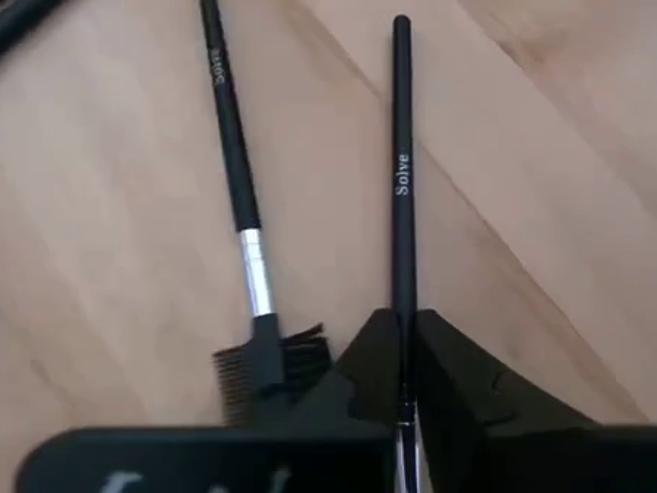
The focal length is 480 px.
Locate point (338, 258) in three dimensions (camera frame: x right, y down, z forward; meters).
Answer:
(0.002, 0.002, 0.100)

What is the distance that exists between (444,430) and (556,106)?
90mm

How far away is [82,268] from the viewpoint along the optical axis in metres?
0.09

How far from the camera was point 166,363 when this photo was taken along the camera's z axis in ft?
0.30

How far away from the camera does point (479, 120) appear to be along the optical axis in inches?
4.52

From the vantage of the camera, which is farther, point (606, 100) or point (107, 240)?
point (606, 100)

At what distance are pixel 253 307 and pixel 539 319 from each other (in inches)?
2.43

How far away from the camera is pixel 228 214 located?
10.0 cm

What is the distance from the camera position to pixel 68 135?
0.10 meters

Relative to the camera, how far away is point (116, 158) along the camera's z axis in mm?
101

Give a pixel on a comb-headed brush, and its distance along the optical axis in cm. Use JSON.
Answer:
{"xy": [249, 264], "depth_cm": 9.7}

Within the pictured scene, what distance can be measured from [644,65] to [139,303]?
0.473ft

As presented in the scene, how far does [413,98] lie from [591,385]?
77 millimetres

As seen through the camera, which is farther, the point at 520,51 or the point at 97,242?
the point at 520,51

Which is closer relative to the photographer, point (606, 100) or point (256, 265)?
point (256, 265)

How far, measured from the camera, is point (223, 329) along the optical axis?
9.3cm

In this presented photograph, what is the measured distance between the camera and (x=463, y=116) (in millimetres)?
115

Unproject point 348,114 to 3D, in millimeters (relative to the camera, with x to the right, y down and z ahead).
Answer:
(5, -31, 111)
